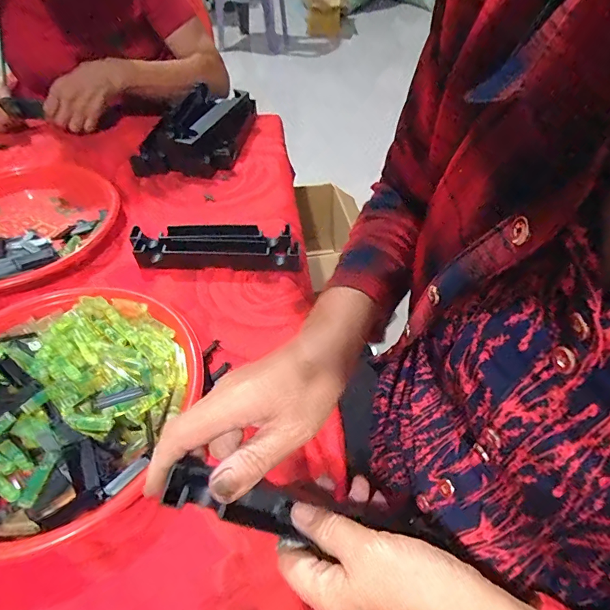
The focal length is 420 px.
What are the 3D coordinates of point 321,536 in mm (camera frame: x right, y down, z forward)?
(10, 143, 257)

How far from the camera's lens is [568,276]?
6.65 inches

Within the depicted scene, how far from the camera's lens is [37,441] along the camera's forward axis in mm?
338

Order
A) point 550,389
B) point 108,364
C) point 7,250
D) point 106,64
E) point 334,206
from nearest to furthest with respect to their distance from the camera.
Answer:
point 550,389
point 108,364
point 7,250
point 106,64
point 334,206

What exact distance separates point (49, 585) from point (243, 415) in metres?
0.204

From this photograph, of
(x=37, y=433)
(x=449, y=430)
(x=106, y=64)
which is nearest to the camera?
(x=449, y=430)

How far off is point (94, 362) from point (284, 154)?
49.5 cm

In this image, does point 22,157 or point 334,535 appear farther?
point 22,157

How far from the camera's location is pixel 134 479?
0.319m

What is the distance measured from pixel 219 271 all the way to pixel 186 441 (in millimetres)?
284

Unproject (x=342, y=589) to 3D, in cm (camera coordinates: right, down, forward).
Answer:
(2.1, 15.8, 23.1)

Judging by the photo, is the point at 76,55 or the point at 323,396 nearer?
the point at 323,396

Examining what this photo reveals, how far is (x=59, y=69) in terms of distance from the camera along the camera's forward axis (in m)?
0.803

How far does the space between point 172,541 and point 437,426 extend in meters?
0.217

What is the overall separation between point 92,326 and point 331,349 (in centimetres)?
26.2

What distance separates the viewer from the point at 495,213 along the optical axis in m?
0.198

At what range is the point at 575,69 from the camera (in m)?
0.157

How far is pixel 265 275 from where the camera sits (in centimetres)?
49.9

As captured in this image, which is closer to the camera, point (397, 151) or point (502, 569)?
point (502, 569)

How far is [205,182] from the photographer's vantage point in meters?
0.631

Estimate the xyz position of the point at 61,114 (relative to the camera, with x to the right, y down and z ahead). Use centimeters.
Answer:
(-39.4, -30.7, 67.3)

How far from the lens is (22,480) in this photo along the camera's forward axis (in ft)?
1.067

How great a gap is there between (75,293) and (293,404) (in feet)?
1.033
